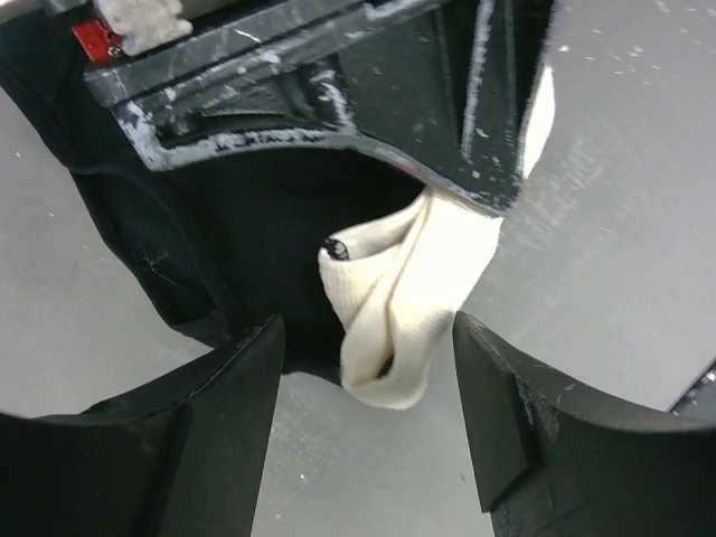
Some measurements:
**Depth to the surface at [627, 297], please. I need it in cm. Leave out the unit.**
18.2

**Estimate the camera's range to the surface at [74, 57]. I need it in cm. Leave out the unit.**
17.3

**Assess if the surface at [641, 321] is at a larger distance from the camera than the surface at [396, 247].**
Yes.

**Need to know how much deeper the surface at [37, 299] is than the surface at [196, 88]. I need it in cm. Leave out the unit.**
11.4

**How far into the scene is the surface at [678, 279], counting from the camera, in cm? Leave out the unit.**
18.1

**how far is it the surface at [37, 299] to the surface at [196, 88]
I need it in cm. Leave out the unit.**
16.5

**If you measured straight from the surface at [74, 57] to the surface at [678, 279] with a ruler, what would you get, in cm? Leave out the unit.**
26.3

